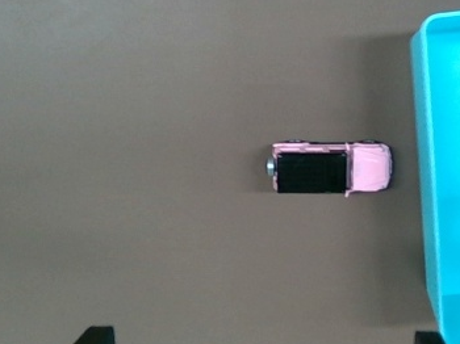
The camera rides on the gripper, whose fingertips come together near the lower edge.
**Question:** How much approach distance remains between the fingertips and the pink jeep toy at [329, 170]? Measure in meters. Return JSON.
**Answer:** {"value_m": 0.355}

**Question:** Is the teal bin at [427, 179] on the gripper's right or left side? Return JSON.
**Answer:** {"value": "right"}

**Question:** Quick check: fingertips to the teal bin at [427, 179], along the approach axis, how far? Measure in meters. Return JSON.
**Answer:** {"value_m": 0.343}

